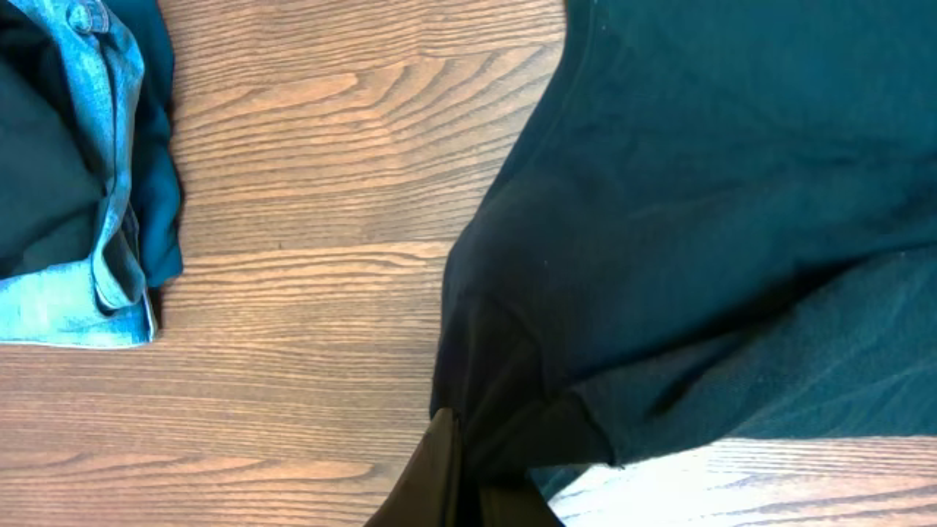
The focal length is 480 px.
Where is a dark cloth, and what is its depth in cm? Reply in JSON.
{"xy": [50, 189], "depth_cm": 27.0}
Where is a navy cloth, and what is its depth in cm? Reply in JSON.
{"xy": [154, 195], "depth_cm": 34.5}
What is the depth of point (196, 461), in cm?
38.1
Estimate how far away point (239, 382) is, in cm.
36.9
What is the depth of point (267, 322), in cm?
36.1
